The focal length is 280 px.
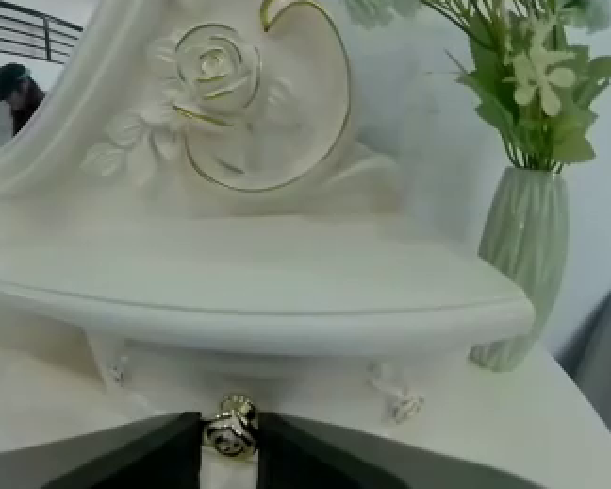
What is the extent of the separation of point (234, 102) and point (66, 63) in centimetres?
14.7

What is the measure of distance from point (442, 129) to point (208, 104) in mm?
147

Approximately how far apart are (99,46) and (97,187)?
11.5cm

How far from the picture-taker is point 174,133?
18.0cm

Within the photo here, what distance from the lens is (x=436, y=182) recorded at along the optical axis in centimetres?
19.1

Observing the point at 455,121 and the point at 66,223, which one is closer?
the point at 455,121

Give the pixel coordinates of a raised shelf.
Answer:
(204, 291)

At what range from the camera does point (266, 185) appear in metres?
0.190

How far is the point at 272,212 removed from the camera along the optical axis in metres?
0.196

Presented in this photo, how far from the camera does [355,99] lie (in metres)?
0.171

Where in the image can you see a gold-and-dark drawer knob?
[229,429]

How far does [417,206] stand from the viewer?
196 mm

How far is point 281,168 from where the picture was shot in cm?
18.6

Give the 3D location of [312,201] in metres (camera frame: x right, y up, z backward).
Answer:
(0.005, 0.029, -0.193)

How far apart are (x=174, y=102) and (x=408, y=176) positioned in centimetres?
16.2

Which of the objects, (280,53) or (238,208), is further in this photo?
(238,208)

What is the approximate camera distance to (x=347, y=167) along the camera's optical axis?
0.185m

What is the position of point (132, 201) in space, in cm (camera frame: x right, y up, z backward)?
(-13.7, 3.8, -20.1)

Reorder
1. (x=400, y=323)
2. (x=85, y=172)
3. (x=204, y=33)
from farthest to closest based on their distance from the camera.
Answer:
(x=85, y=172)
(x=204, y=33)
(x=400, y=323)
